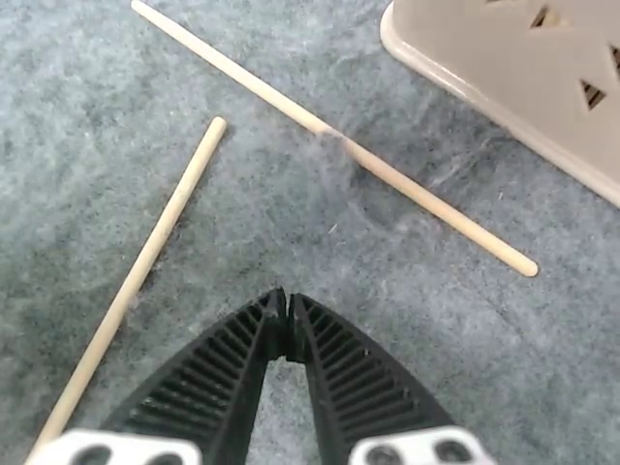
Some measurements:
farther of the spot at pixel [148, 196] and the spot at pixel [570, 400]	The spot at pixel [148, 196].
measured depth of the spot at pixel [549, 345]	14.9 cm.
the spot at pixel [212, 24] camera distance	18.8 cm.
depth to the spot at pixel [564, 44]	12.7 cm.
the spot at pixel [387, 401] → the spot at pixel [252, 59] length	14.8 cm.
the spot at pixel [252, 59] rearward offset from the spot at pixel [387, 401]	9.5 cm.
the spot at pixel [564, 44]–the spot at pixel [148, 196] distance	14.8 cm.
